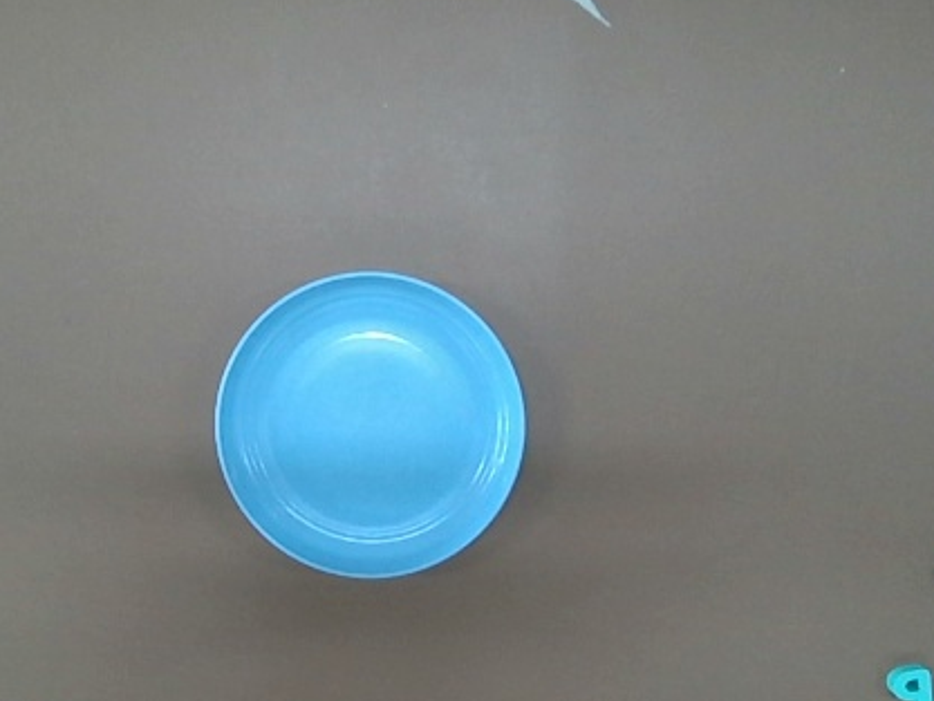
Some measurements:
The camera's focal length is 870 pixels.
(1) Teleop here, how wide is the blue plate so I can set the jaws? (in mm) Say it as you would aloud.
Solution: one hundred ninety-six millimetres
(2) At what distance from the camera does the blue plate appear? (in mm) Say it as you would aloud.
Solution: five hundred sixty-eight millimetres
